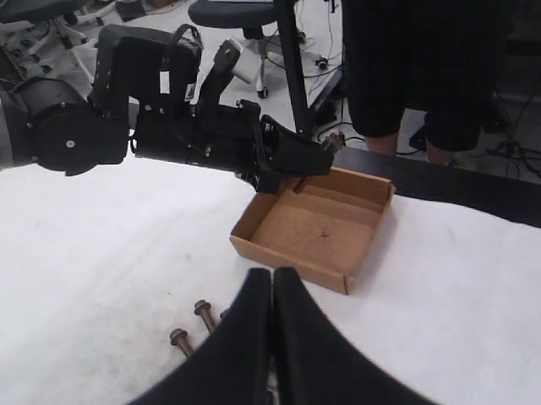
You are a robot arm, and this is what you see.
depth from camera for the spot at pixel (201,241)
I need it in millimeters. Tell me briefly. It's roughly 560 mm from the lens.
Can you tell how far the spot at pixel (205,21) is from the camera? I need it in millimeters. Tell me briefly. I'd estimate 1871 mm.
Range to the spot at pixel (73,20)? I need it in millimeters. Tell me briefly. 2419 mm.
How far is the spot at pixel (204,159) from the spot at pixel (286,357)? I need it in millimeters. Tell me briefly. ~310 mm
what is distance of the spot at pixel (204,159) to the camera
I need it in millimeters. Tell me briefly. I'd say 379 mm.
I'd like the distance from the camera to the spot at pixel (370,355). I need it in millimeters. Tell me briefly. It's about 419 mm away.
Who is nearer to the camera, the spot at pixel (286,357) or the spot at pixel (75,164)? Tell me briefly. The spot at pixel (286,357) is closest.
